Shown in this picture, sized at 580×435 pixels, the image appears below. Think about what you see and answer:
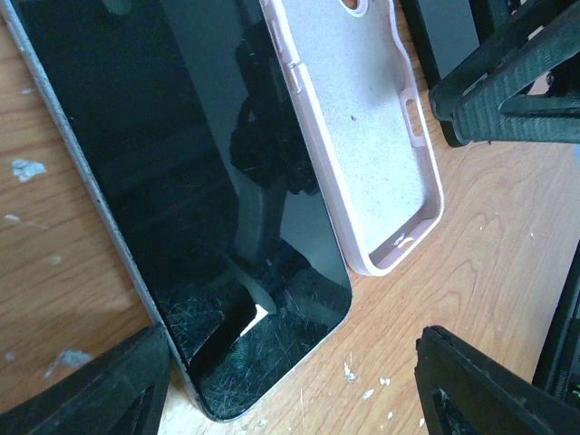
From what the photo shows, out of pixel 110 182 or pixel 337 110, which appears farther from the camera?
pixel 337 110

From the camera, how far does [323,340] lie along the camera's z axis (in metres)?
0.132

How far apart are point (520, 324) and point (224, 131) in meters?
0.295

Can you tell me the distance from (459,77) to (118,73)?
148 millimetres

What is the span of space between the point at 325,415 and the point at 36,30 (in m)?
0.151

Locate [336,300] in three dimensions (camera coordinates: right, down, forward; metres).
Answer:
(0.019, 0.032, 0.137)

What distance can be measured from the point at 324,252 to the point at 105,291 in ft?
0.247

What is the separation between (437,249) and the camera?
0.202 meters

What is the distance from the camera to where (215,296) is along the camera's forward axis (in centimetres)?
10.4

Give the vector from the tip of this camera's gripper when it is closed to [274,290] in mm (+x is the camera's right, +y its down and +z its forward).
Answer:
(-6, -11, 23)

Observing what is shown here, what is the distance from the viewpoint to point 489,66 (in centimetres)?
16.1

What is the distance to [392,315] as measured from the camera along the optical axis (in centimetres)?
17.1

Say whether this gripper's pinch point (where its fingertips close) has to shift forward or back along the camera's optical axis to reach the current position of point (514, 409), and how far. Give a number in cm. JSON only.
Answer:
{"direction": "back", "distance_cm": 4.0}

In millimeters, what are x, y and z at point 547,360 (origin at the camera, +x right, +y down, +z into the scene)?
(233, 126, 313)

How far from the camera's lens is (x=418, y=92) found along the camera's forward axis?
0.182 meters

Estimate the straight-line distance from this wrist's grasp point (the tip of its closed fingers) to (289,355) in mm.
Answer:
28

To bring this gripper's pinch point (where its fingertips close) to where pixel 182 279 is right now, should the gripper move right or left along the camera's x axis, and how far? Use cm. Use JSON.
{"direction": "left", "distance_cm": 3.0}

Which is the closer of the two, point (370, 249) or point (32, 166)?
point (32, 166)

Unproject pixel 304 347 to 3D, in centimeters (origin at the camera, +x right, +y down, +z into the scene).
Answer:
(0.6, 4.5, 12.5)

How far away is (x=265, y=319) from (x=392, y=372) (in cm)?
8.8

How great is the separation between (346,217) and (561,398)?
1.050ft

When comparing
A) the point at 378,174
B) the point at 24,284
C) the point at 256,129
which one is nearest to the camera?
the point at 24,284

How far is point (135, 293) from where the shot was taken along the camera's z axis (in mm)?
95

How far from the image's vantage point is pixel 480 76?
0.534ft

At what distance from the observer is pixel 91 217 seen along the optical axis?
0.089 metres

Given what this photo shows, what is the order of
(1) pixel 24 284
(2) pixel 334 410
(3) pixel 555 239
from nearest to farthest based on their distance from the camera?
(1) pixel 24 284
(2) pixel 334 410
(3) pixel 555 239

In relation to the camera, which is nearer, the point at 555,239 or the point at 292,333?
the point at 292,333
